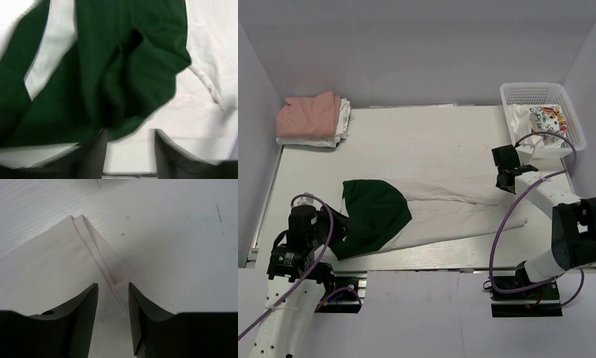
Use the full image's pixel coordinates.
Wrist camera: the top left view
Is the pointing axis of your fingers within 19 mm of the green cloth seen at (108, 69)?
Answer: No.
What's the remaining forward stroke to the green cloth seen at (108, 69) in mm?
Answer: 114 mm.
